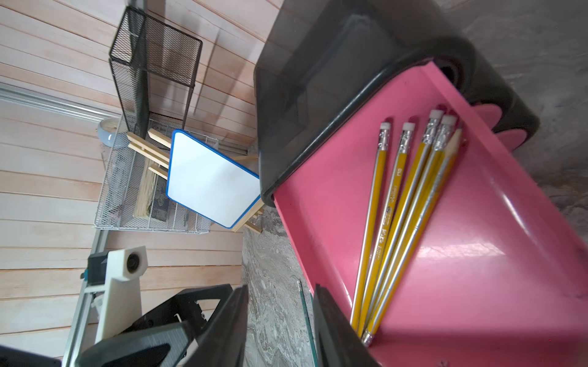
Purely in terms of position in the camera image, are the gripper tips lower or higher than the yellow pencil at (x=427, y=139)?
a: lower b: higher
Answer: a
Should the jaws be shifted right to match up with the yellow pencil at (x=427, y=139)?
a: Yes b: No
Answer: a
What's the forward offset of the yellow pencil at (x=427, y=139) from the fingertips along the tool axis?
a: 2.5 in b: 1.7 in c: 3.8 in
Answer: a
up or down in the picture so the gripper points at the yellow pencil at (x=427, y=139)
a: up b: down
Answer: a
